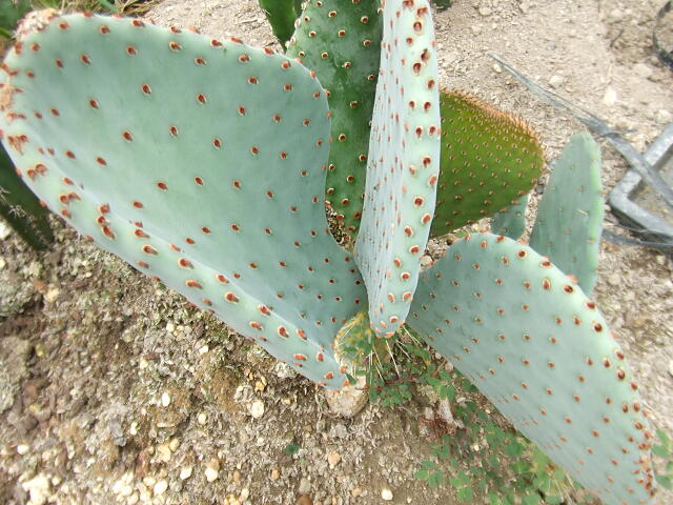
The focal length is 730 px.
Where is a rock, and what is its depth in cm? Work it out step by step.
Pixel: (348, 399)
Edges: (329, 408), (366, 389)
Apparent size = sqrt((366 - 329)^2 + (408 - 389)^2) = 42 px
Real size ≈ 4.4 cm
Distance = focal length * real size / apparent size = 730 * 4.4 / 42 = 76.5 cm
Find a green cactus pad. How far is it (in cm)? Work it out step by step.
Pixel: (572, 213)
Edges: (578, 135), (583, 288)
Apparent size = sqrt((583 - 578)^2 + (288 - 135)^2) = 153 px
Real size ≈ 13.6 cm
Distance = focal length * real size / apparent size = 730 * 13.6 / 153 = 64.9 cm
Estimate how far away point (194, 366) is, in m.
0.83
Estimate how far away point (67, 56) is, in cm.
46.3
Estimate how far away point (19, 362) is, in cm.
85.8
